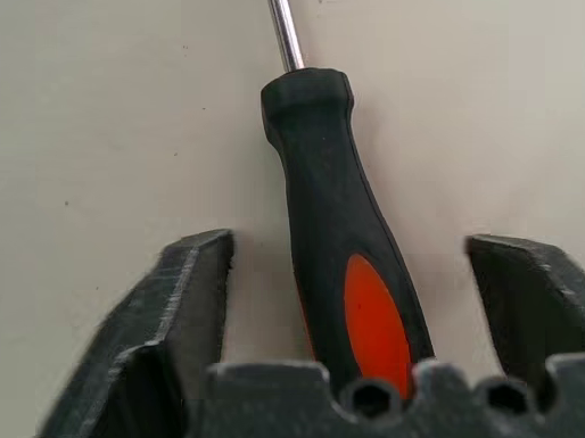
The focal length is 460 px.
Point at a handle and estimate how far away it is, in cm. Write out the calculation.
Location: (361, 306)
Endpoints: (291, 251), (385, 224)
Size in the image = √((385 − 291)² + (251 − 224)²) = 98 px
Actual size ≈ 2.0 cm
Distance = focal length × actual size / size in the image = 460 × 2.0 / 98 = 9.4 cm
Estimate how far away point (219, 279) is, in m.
0.096
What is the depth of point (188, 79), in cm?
11.2
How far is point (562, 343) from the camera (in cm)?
6.7
